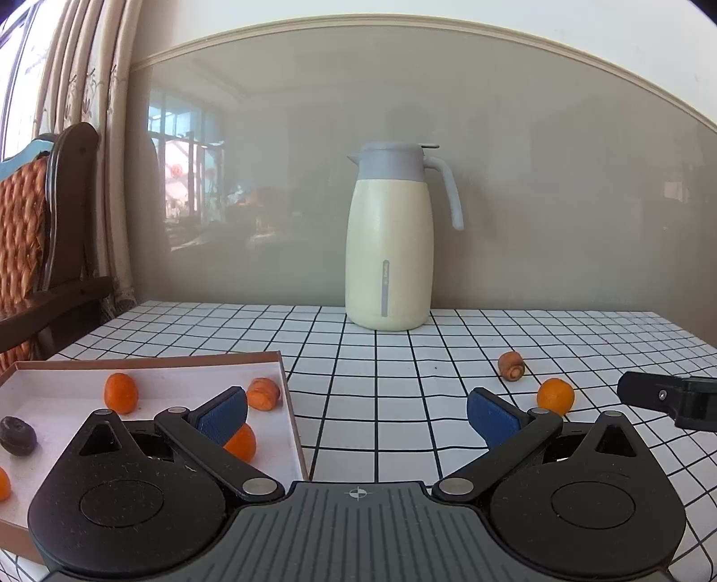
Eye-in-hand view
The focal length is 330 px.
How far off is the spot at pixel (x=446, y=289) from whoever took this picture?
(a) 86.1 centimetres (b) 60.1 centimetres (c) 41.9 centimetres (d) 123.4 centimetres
(b)
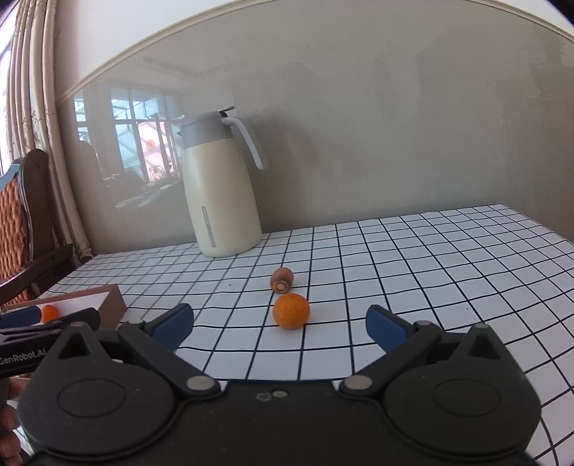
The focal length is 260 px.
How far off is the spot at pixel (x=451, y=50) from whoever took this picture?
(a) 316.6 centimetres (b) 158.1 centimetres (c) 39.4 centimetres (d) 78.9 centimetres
(c)
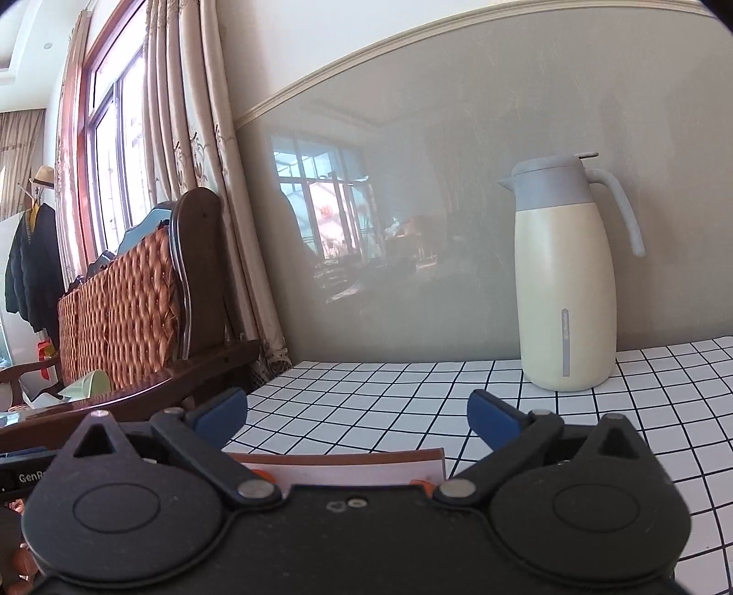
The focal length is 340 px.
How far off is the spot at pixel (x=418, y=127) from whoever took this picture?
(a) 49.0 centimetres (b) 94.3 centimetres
(a)
